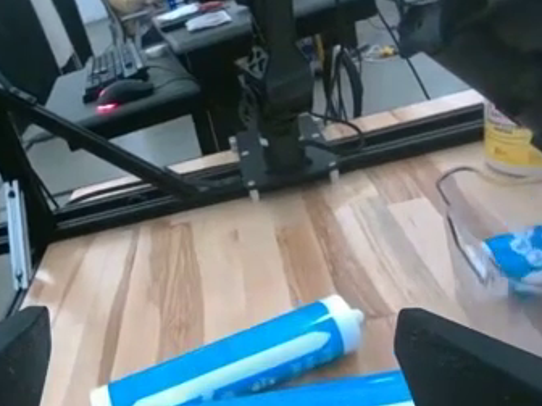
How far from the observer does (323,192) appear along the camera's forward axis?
678mm

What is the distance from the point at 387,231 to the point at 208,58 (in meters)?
0.577

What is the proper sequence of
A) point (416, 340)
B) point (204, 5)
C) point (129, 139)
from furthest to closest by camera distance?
point (204, 5), point (129, 139), point (416, 340)

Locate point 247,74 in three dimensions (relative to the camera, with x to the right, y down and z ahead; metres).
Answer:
(-0.031, -0.156, 0.657)

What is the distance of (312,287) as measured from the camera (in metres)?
0.519

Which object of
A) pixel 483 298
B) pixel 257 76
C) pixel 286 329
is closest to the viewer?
pixel 286 329

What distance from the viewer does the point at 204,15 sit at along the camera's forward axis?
1.172m

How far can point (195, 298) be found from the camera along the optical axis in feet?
1.750

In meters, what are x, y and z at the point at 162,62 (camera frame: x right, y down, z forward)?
(-0.256, -0.330, 1.220)

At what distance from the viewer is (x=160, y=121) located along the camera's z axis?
101.2cm

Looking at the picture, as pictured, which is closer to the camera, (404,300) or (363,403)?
(363,403)

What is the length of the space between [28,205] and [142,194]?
0.160 meters

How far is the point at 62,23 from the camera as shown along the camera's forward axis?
4.463 m

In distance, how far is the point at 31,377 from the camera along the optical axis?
3.46 inches

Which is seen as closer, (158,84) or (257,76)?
(257,76)

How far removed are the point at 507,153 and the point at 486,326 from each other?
0.820ft

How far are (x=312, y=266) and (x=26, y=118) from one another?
15.63 inches

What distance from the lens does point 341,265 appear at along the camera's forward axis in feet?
1.777

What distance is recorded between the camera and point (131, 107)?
100.0 cm

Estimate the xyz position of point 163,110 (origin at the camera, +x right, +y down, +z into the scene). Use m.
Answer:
(-0.209, -0.180, 1.012)

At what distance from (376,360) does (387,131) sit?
397 millimetres

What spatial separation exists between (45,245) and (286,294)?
0.374 metres

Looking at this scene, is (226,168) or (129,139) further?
(129,139)
